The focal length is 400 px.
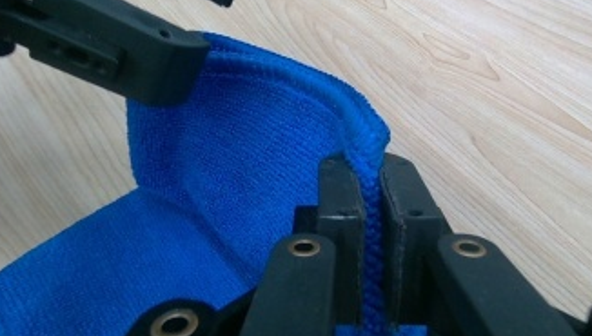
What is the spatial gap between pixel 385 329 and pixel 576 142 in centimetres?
19.3

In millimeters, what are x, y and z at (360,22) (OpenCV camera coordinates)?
(47, -104, 278)

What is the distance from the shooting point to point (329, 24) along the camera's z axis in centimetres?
27.9

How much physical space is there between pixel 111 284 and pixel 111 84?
0.120 meters

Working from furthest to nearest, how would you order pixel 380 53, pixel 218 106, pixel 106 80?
pixel 380 53
pixel 218 106
pixel 106 80

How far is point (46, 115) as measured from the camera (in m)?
0.254

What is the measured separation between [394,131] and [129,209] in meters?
0.144

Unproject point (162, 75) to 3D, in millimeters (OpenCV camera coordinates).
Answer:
(-29, -20, 87)

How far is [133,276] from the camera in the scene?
0.180 meters

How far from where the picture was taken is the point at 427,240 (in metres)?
0.069

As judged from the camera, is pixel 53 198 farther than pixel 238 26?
No

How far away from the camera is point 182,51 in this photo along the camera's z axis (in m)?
0.086

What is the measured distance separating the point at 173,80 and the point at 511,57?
237 mm

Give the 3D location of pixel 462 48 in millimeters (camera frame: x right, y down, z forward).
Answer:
(112, -81, 255)

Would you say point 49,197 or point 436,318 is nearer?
point 436,318

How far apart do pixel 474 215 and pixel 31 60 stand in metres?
0.302

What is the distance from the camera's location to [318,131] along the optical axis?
0.342ft

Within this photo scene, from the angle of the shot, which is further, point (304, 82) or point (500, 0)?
point (500, 0)

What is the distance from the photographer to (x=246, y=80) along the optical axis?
0.117 meters

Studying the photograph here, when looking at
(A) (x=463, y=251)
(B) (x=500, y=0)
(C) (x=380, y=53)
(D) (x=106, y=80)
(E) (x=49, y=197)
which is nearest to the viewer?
(A) (x=463, y=251)

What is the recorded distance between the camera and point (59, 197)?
0.720 ft

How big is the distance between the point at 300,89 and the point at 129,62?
1.62 inches

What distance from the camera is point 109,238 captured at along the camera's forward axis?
0.622 feet
